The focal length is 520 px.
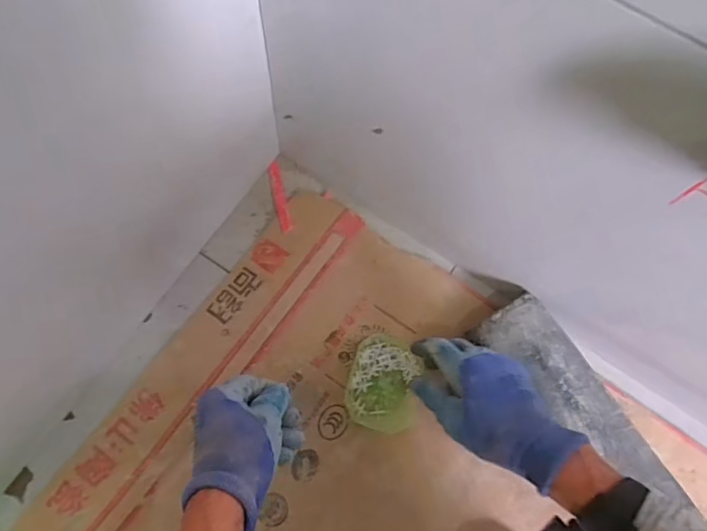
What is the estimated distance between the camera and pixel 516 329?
1.767 feet

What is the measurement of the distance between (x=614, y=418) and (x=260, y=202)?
1.486ft

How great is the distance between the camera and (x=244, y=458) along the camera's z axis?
370 mm

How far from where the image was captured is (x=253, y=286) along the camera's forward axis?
0.585m

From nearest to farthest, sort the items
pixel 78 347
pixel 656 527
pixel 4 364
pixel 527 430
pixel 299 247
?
pixel 656 527 → pixel 527 430 → pixel 4 364 → pixel 78 347 → pixel 299 247

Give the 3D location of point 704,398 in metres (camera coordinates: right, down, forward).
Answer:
(0.399, 0.151, 0.587)

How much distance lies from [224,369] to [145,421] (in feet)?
0.307

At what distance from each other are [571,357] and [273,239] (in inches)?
13.71

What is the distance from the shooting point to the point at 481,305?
59.2 cm

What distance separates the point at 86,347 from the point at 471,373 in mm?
381

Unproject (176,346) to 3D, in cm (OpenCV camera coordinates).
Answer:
(-19.0, 8.7, 55.5)

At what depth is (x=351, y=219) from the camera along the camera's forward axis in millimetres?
617

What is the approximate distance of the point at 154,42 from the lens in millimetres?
393

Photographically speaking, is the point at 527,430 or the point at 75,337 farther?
the point at 75,337

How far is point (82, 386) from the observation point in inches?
21.12

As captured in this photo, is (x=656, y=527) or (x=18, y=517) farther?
(x=18, y=517)

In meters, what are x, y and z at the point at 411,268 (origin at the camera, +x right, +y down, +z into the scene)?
(0.068, 0.003, 0.604)

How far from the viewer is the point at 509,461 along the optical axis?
1.395 feet

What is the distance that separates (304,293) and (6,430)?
1.034ft

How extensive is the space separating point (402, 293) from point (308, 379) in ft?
0.471

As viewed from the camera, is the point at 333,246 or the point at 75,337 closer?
the point at 75,337

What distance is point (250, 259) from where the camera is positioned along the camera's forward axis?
1.958 feet

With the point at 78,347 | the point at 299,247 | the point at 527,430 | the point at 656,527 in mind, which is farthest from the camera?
the point at 299,247
